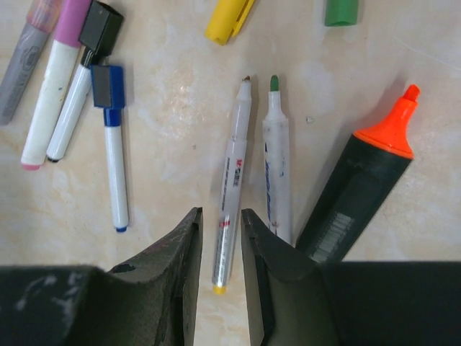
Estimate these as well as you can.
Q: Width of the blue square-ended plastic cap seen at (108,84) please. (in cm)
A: 1.6 centimetres
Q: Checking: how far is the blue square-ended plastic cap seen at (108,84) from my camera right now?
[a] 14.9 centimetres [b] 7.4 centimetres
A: a
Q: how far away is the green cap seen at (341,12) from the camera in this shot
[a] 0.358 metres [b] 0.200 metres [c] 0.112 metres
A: c
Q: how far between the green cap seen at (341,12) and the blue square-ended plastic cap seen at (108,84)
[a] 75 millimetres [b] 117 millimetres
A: b
